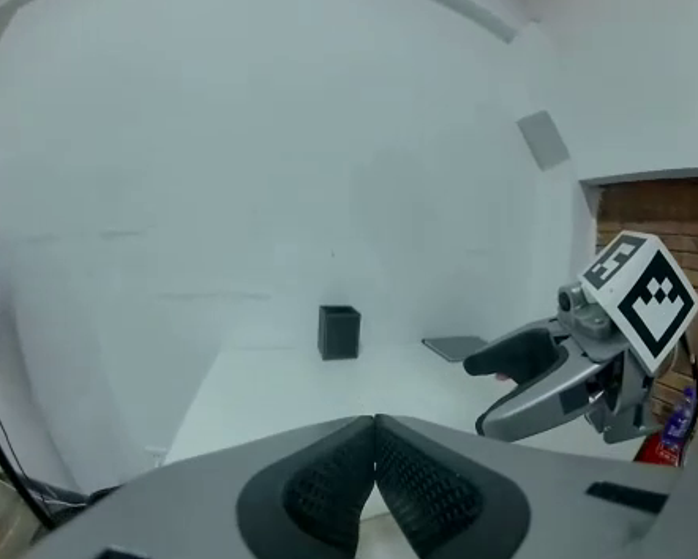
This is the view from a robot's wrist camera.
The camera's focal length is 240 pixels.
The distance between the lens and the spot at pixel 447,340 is 0.727 meters.
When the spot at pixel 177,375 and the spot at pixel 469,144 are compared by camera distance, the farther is the spot at pixel 469,144.
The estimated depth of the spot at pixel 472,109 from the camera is 0.723 meters.
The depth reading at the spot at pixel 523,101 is 0.762 meters.
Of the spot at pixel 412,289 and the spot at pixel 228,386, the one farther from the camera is the spot at pixel 412,289.
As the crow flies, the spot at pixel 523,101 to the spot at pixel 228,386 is 1.436 meters.
